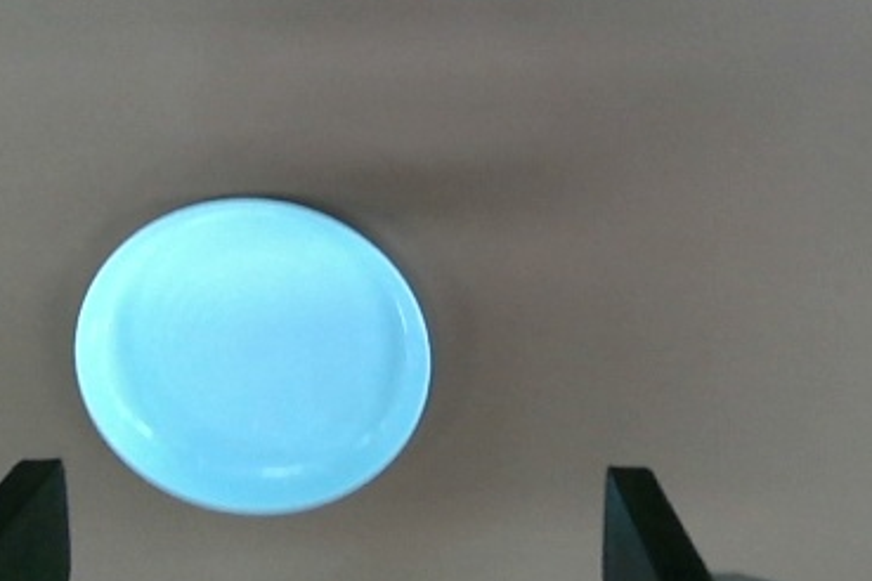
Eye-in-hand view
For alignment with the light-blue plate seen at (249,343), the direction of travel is left.
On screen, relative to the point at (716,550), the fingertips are higher.
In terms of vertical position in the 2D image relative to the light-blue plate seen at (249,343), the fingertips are further down.
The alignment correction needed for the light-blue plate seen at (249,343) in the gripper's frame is 7.0cm left and 7.8cm down.
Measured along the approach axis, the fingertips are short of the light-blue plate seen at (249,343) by 32.1cm.
